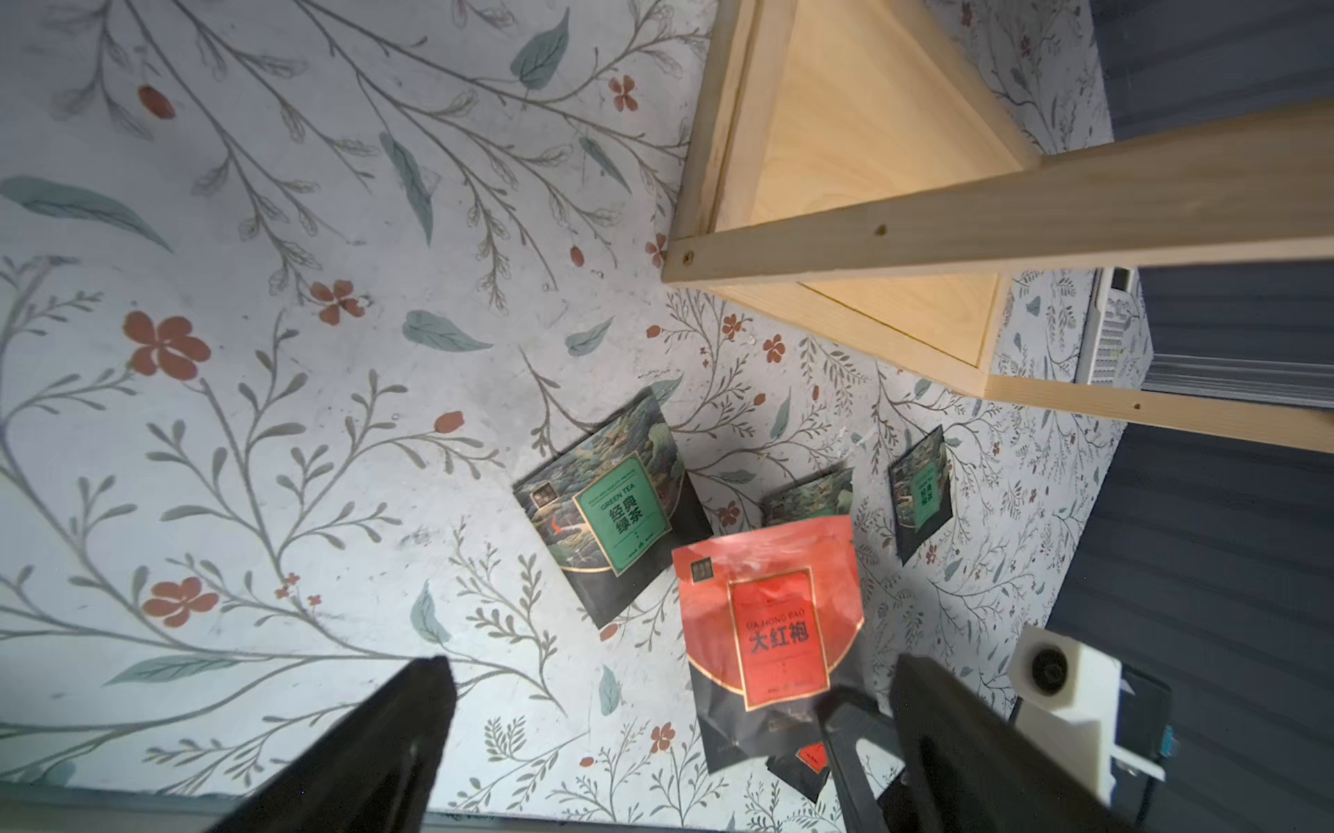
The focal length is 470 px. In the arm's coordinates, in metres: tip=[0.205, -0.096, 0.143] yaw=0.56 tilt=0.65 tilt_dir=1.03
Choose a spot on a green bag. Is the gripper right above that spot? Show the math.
Green bag: at (613, 516)
Spot straight below the gripper: (497, 490)
Gap right in the image ≈ 0.053 m
Gap up in the image ≈ -0.021 m
Image right, in the arm's axes = (cos(yaw), sin(yaw)) = (cos(0.56), sin(0.56)) = (0.847, 0.531)
Image up, in the arm's axes = (-sin(yaw), cos(yaw)) = (-0.531, 0.847)
Move = gap right · image right + gap up · image up = 0.053 · (0.847, 0.531) + (-0.021) · (-0.531, 0.847) = (0.056, 0.010) m
Goal = tip + move = (0.205, -0.096) + (0.056, 0.010) = (0.261, -0.086) m
Length of the move = √(0.056² + 0.010²) = 0.057 m
Lined up (within 0.02 m)? 0.057 ≥ 0.02, so no
